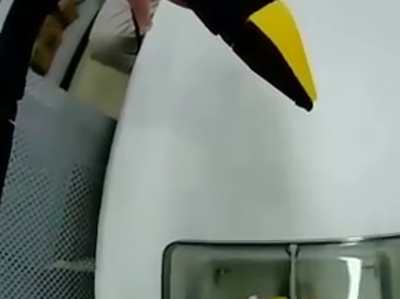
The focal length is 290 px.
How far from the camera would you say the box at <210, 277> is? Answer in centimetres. It's roughly 15.4 centimetres from the lens.
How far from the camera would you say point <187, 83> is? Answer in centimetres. It's roughly 22.4 centimetres from the lens.
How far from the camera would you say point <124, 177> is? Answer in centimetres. It's roughly 20.5 centimetres from the lens.
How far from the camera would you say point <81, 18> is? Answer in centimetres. It's roughly 166.7 centimetres from the lens.
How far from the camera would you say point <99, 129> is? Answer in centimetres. It's roughly 22.7 centimetres from the lens.
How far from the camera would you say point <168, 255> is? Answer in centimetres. It's roughly 12.1 centimetres from the lens.
